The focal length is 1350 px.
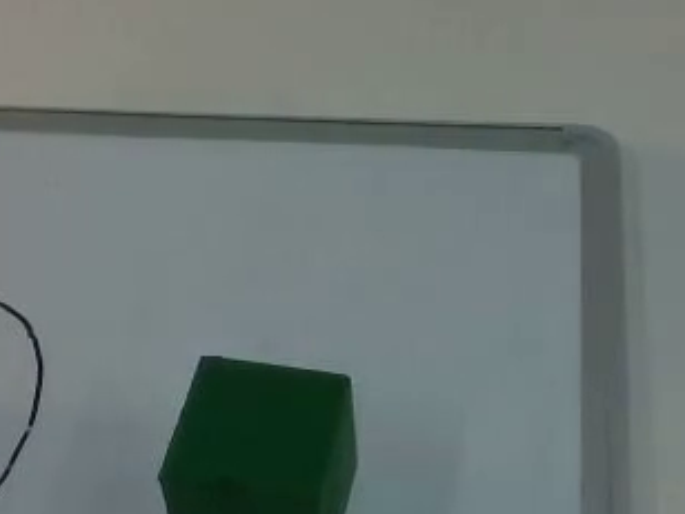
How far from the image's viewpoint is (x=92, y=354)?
1.646ft

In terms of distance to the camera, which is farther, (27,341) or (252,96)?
(252,96)

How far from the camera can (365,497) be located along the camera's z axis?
447 millimetres

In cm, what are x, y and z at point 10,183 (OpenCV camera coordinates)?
(-13.8, -3.0, 57.6)

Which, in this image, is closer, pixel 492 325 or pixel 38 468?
pixel 38 468

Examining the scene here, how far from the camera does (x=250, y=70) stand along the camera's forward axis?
62.9cm

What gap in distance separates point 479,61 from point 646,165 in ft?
0.334

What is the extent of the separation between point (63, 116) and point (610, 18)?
0.254m

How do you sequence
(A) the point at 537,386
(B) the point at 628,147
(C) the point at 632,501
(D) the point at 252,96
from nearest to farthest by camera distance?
(C) the point at 632,501
(A) the point at 537,386
(B) the point at 628,147
(D) the point at 252,96

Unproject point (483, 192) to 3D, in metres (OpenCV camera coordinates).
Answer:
(0.058, -0.026, 0.555)

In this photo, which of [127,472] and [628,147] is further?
[628,147]

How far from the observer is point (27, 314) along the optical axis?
0.519m

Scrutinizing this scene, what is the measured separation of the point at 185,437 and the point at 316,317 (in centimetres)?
11.5

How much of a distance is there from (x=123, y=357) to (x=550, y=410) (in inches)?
6.19

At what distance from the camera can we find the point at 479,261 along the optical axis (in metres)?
0.525

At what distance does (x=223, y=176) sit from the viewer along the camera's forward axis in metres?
0.572

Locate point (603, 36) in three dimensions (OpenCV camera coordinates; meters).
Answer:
(0.120, -0.101, 0.633)

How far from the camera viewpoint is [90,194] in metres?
0.568

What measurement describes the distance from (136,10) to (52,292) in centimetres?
19.5

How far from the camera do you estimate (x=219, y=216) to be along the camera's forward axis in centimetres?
55.4

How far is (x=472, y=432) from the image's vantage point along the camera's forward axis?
464mm

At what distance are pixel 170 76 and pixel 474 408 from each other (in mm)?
241

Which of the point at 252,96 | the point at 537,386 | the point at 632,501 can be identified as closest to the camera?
the point at 632,501
